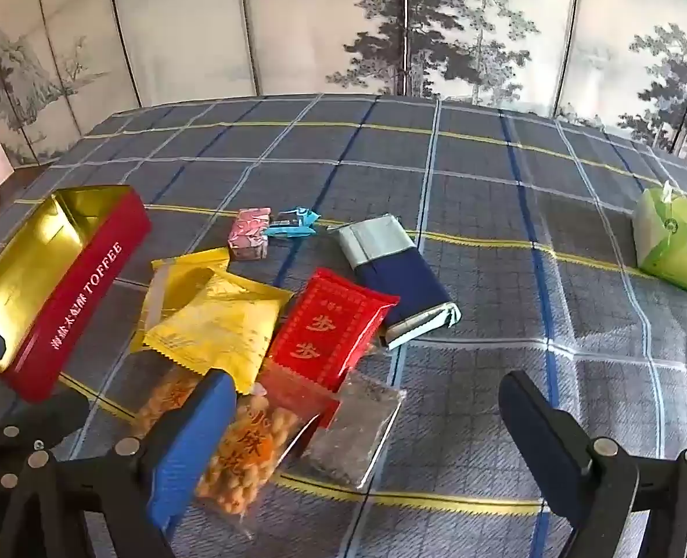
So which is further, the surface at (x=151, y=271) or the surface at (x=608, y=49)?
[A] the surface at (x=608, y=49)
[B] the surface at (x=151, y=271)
[A]
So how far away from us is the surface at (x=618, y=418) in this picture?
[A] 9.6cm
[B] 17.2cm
[B]
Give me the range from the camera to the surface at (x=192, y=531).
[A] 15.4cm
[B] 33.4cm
[A]
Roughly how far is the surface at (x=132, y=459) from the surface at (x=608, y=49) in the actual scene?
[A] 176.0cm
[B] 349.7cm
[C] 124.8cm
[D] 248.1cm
[C]
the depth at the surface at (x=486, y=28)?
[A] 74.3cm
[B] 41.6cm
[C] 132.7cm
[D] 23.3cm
[A]
